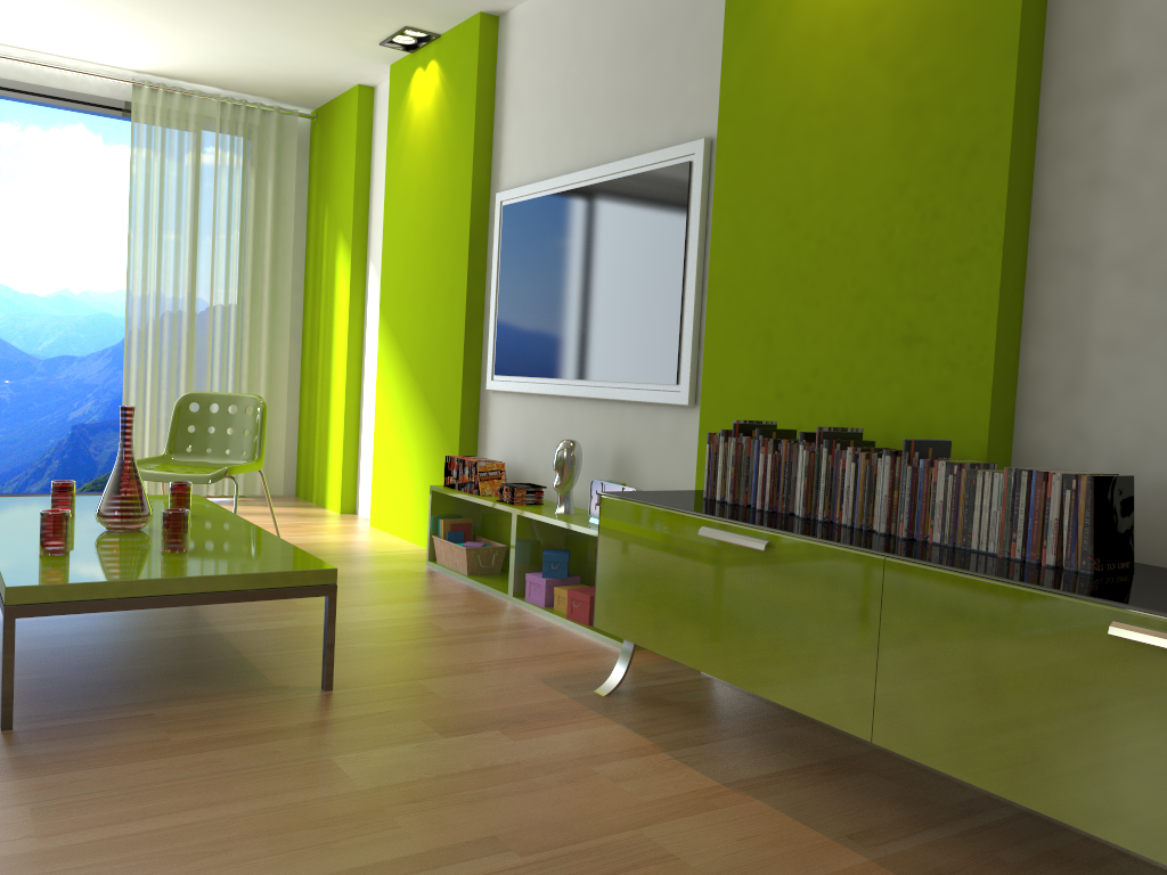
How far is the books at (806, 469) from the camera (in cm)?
272.9
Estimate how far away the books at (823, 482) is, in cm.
265.7
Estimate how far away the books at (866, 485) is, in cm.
256.8
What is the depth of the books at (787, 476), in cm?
276.1
